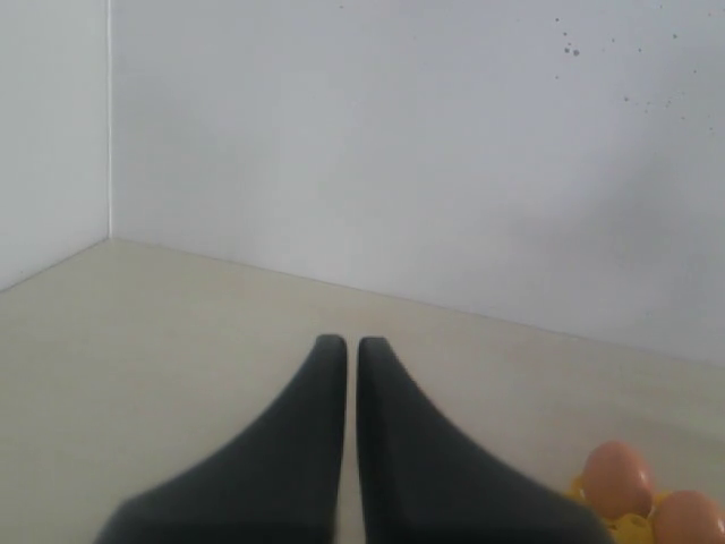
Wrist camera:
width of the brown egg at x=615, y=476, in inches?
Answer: 2 inches wide.
